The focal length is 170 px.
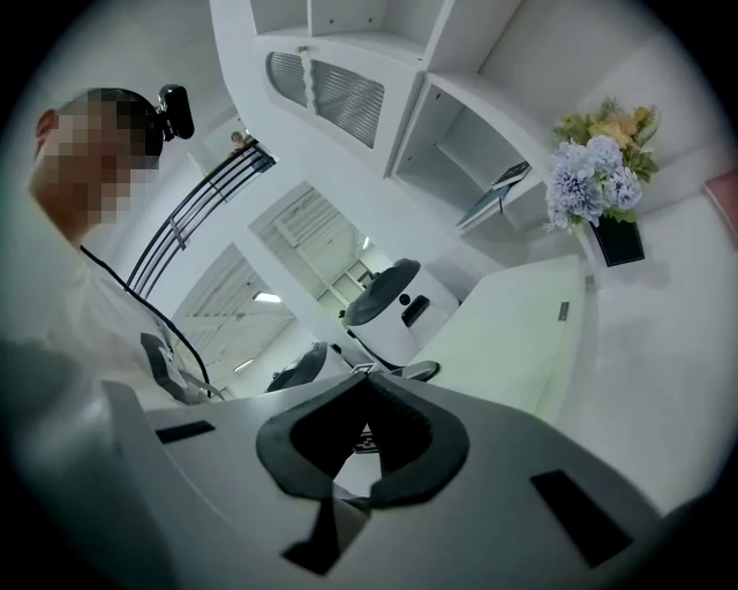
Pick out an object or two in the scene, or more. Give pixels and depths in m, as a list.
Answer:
- folder [494,196]: 0.284 m

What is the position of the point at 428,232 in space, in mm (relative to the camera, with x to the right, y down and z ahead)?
(317, -314, 899)

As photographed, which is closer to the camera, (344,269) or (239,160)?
(239,160)

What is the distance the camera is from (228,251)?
4.913 feet

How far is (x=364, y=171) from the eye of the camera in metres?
0.860

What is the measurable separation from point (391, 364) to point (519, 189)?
0.826m

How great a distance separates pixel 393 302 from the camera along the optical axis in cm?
78.6

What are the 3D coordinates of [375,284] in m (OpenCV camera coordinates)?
(0.024, -0.027, 0.819)

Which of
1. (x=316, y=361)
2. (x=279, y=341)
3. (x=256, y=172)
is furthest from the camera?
(x=279, y=341)

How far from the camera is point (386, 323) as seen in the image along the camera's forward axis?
780 mm

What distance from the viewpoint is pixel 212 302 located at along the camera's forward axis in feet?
7.042

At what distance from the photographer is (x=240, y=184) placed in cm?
171.9

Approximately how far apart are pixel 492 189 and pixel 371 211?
94.5 centimetres

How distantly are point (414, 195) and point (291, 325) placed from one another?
4275 mm

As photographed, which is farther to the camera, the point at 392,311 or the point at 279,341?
the point at 279,341

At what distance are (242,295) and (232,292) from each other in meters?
0.345

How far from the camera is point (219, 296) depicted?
2203mm

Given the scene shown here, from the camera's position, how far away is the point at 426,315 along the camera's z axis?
80.0 cm
